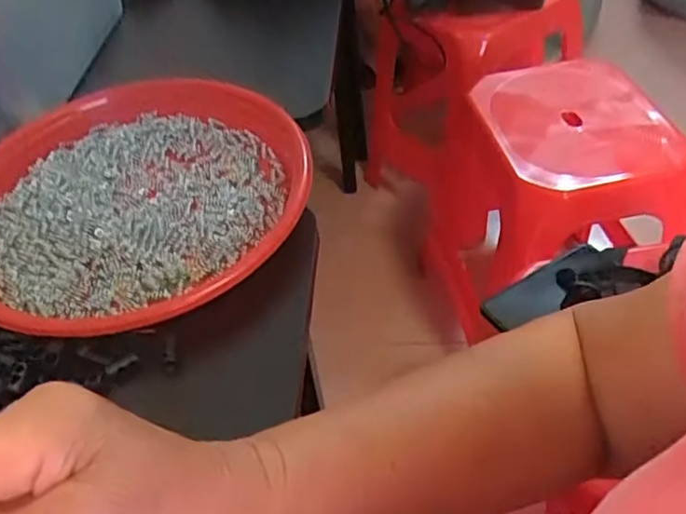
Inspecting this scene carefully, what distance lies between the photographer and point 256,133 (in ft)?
1.533

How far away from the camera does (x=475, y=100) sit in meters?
1.013

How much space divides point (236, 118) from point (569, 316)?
0.909ft

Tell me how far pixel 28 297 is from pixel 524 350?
0.292 metres

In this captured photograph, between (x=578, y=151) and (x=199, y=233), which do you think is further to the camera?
(x=578, y=151)

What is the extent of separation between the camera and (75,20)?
0.589 metres

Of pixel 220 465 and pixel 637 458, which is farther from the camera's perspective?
pixel 637 458

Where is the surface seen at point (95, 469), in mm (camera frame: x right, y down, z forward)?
(-78, 67, 199)

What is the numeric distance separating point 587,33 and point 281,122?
1.894m

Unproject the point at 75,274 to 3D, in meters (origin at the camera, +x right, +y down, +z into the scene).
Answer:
(-0.166, 0.011, 0.391)

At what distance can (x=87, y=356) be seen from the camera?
350mm

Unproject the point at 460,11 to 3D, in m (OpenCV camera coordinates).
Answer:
(0.227, -0.474, 1.217)

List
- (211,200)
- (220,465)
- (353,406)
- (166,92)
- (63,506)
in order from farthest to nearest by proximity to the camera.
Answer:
(166,92)
(211,200)
(353,406)
(220,465)
(63,506)

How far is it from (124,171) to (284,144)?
11.9 cm

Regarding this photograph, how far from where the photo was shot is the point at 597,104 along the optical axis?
0.965m

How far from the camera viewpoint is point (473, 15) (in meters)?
1.176

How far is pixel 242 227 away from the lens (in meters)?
0.407

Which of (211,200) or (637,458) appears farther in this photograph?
(211,200)

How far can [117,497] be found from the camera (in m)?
0.199

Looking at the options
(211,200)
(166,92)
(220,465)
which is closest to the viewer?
(220,465)

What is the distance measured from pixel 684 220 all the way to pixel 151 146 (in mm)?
769

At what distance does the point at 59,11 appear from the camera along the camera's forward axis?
0.575 metres

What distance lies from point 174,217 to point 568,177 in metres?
0.618
